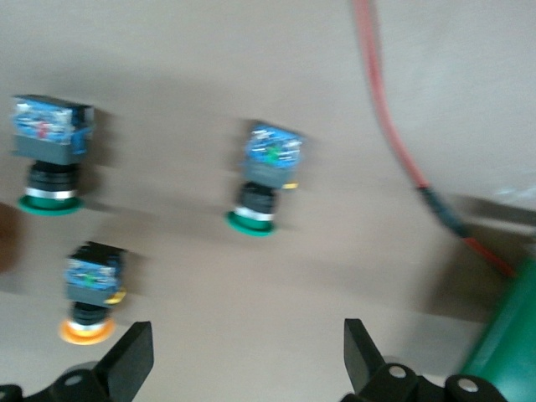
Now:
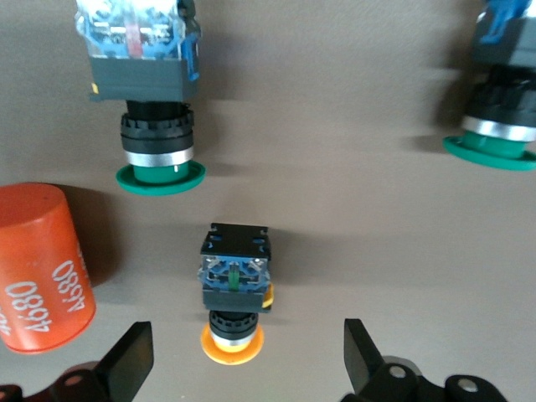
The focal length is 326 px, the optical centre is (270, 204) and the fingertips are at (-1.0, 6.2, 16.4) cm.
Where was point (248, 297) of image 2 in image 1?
[97, 294]
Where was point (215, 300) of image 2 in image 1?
[74, 292]
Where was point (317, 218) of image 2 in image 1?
[158, 248]
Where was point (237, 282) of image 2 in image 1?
[91, 281]
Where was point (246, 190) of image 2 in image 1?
[112, 222]
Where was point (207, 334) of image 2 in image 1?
[65, 319]
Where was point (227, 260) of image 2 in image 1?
[87, 265]
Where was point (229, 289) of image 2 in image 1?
[85, 286]
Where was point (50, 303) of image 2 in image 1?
out of view
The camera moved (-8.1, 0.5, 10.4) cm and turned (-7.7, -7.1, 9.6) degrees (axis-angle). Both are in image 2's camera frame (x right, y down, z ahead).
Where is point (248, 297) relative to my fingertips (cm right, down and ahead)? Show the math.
Match in image 1: (97, 294)
Lens distortion: small
Without the rotation = (97, 294) rotated by (7.7, 7.1, -9.6) degrees = (162, 267)
Parallax in x = 162 - 248 = -86 px
Pixels from centre = 162 - 270 = -108 px
Depth = (focal length × move right - pixels from centre × move ahead) / parallax = (326 × (-8.1) - (-108) × 10.4) / (-86) = (-2640.6 - (-1123.2)) / (-86) = -1517.4 / (-86) = 17.6 cm
Right of the camera = (x - centre x) × depth / focal length = (248 - 270) × 17.6 / 326 = -1.2 cm
Down from the camera = (y - centre y) × depth / focal length = (297 - 204) × 17.6 / 326 = 5.0 cm
From the fingertips = (right, down, depth) - fingertips = (-1.2, 5.0, 17.6) - (-1.0, 6.2, 16.4) = (-0.2, -1.2, 1.2) cm
Would closing now pinch that exact spot? maybe
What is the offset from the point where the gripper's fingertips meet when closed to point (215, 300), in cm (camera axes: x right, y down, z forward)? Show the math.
Match in image 1: (74, 292)
Lens distortion: small
Without the rotation = (74, 292) rotated by (7.7, 7.1, -9.6) degrees = (142, 268)
Parallax in x = 142 - 215 = -73 px
Pixels from centre = 142 - 270 = -128 px
Depth = (focal length × move right - pixels from centre × move ahead) / parallax = (326 × (-8.1) - (-128) × 10.4) / (-73) = (-2640.6 - (-1331.2)) / (-73) = -1309.4 / (-73) = 17.9 cm
Right of the camera = (x - centre x) × depth / focal length = (215 - 270) × 17.9 / 326 = -3.0 cm
Down from the camera = (y - centre y) × depth / focal length = (300 - 204) × 17.9 / 326 = 5.3 cm
From the fingertips = (right, down, depth) - fingertips = (-3.0, 5.3, 17.9) - (-1.0, 6.2, 16.4) = (-2.0, -0.9, 1.5) cm
Would closing now pinch that exact spot? no
